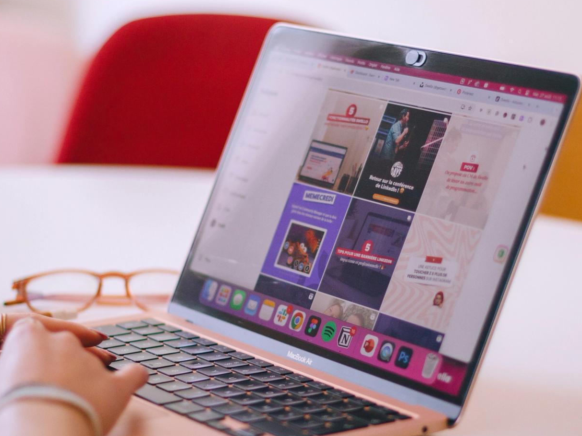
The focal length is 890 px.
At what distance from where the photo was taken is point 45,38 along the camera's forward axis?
2781 millimetres

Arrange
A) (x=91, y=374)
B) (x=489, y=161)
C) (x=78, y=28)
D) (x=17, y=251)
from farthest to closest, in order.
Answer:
(x=78, y=28) > (x=17, y=251) > (x=489, y=161) > (x=91, y=374)

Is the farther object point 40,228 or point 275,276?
point 40,228

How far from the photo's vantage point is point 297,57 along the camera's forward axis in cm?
84

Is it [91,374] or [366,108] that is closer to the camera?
[91,374]

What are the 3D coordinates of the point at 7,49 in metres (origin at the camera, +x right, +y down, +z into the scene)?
(-0.84, -0.50, 2.70)

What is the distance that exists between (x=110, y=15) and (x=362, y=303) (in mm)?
2626

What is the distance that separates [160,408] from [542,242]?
73cm

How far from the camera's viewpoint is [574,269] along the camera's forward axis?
1041 millimetres

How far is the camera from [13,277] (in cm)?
100

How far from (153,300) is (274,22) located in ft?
3.19

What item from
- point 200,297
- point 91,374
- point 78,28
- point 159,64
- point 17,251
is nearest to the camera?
point 91,374

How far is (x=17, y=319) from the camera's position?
69 centimetres

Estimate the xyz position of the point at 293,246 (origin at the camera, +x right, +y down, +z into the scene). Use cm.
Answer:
(0, 2, 76)

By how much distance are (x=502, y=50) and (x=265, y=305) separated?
1.34 m

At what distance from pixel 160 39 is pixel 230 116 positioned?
0.20 m

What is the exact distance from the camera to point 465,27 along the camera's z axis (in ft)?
6.53

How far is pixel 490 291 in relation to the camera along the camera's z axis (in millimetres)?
624

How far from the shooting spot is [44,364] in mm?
533

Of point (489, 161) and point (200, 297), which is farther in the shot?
point (200, 297)

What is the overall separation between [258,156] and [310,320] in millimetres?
182

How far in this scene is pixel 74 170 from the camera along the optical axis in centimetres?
162

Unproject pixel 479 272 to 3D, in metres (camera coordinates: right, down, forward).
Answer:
(0.14, 0.04, 0.63)
